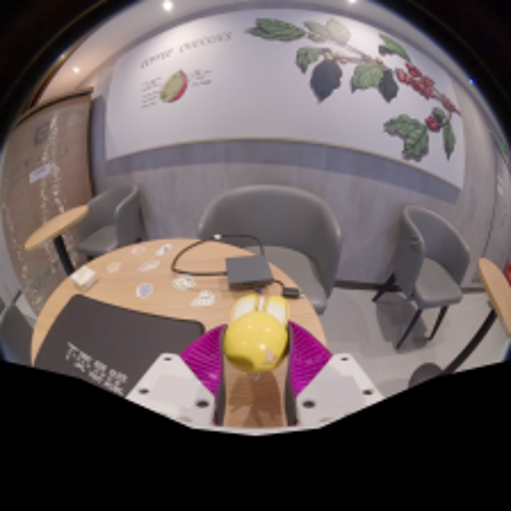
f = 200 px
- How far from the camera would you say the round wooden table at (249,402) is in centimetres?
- 17 centimetres or so.
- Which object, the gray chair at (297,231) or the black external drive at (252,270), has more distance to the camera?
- Looks like the gray chair.
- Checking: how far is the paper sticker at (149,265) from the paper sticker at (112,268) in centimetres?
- Approximately 10 centimetres.
